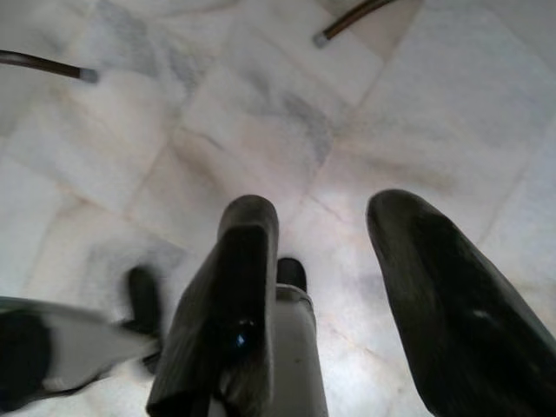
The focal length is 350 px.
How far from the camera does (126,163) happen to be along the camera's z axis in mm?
653

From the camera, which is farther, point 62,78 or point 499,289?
point 62,78

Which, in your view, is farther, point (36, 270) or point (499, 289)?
point (36, 270)

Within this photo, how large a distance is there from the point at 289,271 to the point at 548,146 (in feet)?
1.734

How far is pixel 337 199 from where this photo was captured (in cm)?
63.7

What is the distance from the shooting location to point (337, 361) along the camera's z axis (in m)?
0.610

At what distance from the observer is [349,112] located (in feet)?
2.140

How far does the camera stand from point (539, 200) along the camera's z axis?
24.91 inches

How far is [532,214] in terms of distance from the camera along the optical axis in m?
0.631

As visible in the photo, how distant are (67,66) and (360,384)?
30.29 inches

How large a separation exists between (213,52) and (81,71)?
0.245m

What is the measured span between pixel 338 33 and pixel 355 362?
0.602 meters

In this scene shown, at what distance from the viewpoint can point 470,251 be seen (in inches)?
2.65

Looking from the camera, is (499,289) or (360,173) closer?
(499,289)

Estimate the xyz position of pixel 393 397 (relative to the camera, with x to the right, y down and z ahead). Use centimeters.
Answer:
(19.9, 33.7, 60.6)

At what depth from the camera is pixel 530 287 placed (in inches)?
24.39

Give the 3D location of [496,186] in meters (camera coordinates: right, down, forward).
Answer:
(0.399, -0.034, 0.638)

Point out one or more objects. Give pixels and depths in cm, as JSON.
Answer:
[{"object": "marble floor", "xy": [261, 114], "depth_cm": 65.5}]
